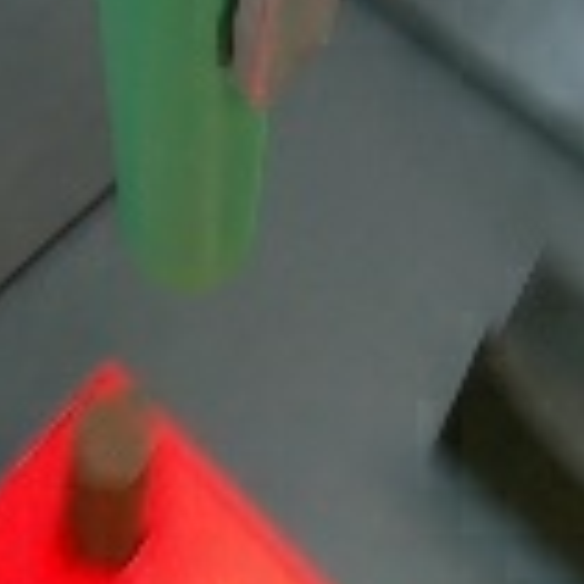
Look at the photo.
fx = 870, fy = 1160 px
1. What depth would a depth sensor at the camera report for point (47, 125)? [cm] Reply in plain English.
The z-distance from the camera to point (47, 125) is 47.9 cm.
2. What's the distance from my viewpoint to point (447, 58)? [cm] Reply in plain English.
Point (447, 58) sits 64.5 cm from the camera.
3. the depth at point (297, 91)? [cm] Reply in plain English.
From the lens, point (297, 91) is about 59.8 cm away.
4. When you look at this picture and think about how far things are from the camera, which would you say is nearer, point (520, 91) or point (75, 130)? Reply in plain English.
Point (520, 91) and point (75, 130) differ in depth, and the closer of them is point (75, 130).
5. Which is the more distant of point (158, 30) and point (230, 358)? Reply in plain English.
Of point (158, 30) and point (230, 358), the one sitting further away is point (230, 358).
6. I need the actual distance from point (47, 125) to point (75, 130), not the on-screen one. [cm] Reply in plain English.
The segment joining point (47, 125) and point (75, 130) has a length of 1.8 cm.
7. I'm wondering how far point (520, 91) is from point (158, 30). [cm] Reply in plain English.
Taking depth into account, point (158, 30) and point (520, 91) are 53.3 cm apart.
